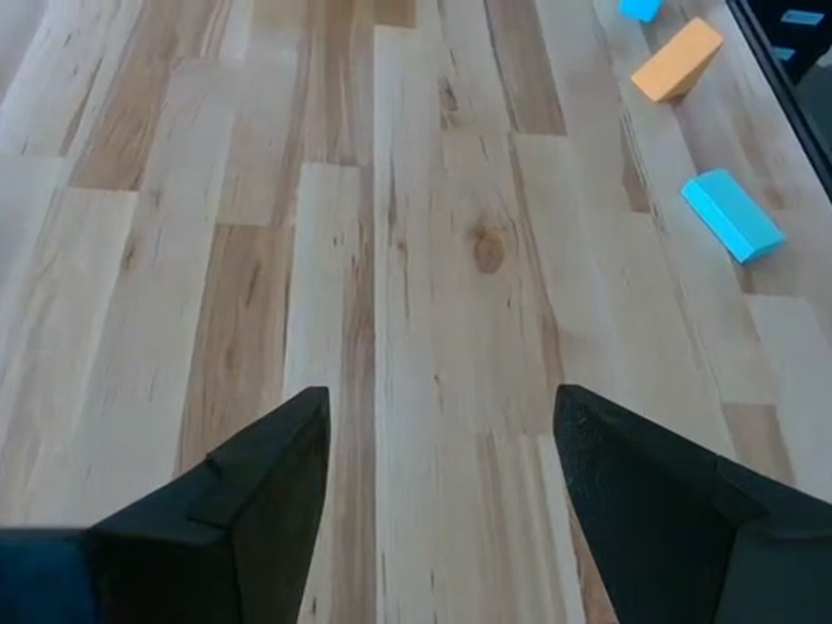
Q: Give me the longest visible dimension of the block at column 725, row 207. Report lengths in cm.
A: 6.2 cm.
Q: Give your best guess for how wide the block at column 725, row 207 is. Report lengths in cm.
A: 3.1 cm.
